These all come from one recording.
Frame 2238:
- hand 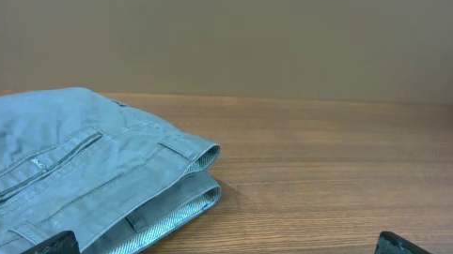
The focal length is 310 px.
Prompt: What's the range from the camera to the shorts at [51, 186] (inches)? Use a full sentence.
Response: The camera's distance to the shorts at [51, 186] comes out to 10.6 inches.

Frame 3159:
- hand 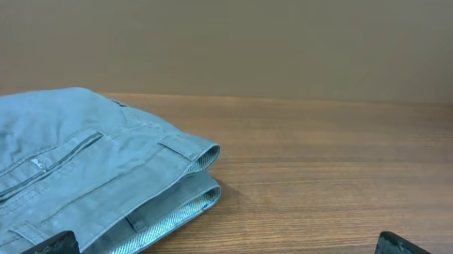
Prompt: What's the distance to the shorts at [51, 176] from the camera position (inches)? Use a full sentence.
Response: The shorts at [51, 176] are at a depth of 11.0 inches.

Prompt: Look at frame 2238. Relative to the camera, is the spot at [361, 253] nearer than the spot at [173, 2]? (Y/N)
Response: Y

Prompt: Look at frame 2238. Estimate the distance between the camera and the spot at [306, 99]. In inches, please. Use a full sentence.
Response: The camera depth at the spot at [306, 99] is 26.0 inches.

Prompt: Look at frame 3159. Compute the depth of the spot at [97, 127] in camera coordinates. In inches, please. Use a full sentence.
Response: The spot at [97, 127] has a depth from the camera of 13.3 inches.

